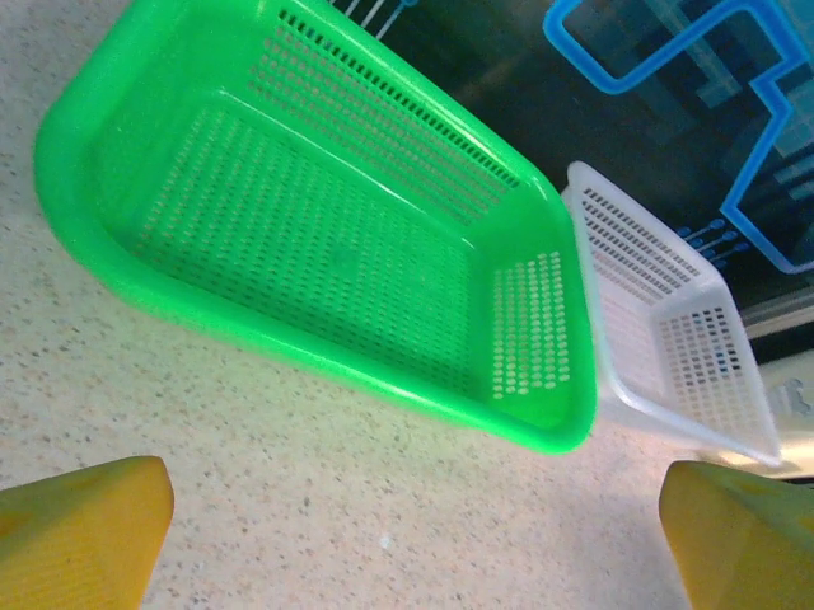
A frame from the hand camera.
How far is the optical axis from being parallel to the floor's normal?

46°

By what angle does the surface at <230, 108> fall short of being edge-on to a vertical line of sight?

89°

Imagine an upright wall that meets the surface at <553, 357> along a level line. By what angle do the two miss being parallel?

8°

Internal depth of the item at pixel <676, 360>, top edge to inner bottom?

4 inches

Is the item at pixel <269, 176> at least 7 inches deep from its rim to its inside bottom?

no

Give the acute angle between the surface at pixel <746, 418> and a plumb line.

13°

